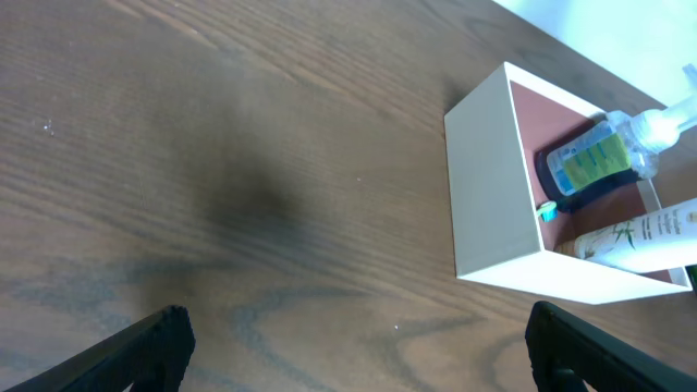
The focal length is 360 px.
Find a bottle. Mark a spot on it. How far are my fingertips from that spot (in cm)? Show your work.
Where the fingertips would meet: at (347, 321), depth ≈ 9.5 cm
Bottle: at (606, 159), depth ≈ 35.9 cm
Ahead = object depth − fingertip depth = 35.9 − 9.5 = 26.4 cm
Right of the fingertips ≈ 26.2 cm
Down from the fingertips ≈ -7.1 cm
Distance = √(ahead² + right² + down²) = √(26.4² + 26.2² + (-7.1)²) = 37.9 cm
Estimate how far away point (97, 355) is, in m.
0.065
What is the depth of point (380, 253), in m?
0.299
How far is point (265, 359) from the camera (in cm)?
22.9
